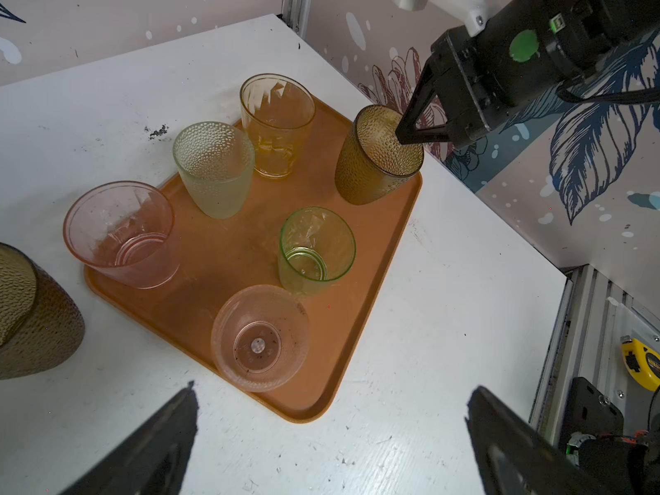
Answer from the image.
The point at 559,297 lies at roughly 44.0 cm from the camera.
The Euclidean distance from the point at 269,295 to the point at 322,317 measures 9.4 cm.
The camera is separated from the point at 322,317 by 31.4 cm.
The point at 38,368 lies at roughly 20.9 cm from the camera.
